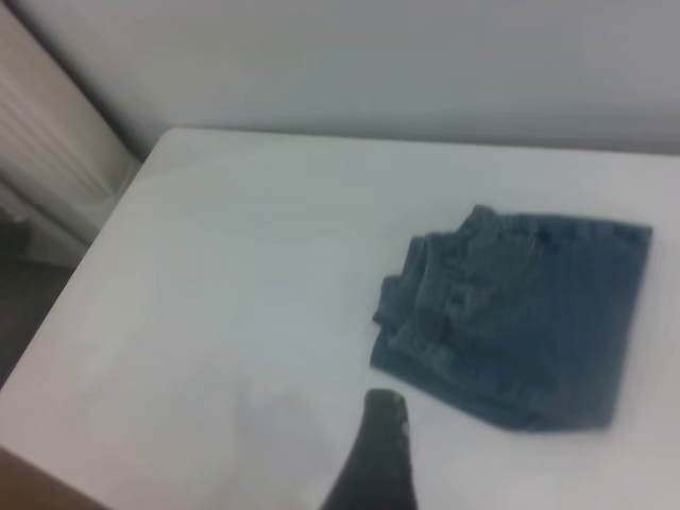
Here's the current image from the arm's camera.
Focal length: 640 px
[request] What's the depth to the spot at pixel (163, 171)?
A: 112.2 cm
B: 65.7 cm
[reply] A: 112.2 cm
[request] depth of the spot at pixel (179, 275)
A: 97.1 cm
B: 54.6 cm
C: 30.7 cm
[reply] A: 97.1 cm
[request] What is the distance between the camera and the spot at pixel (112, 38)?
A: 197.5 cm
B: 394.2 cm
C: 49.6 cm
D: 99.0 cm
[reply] D: 99.0 cm
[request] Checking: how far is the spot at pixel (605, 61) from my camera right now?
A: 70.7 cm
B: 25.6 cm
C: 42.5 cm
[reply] A: 70.7 cm
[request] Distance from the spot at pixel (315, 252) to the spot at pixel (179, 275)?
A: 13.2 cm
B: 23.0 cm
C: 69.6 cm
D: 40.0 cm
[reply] B: 23.0 cm
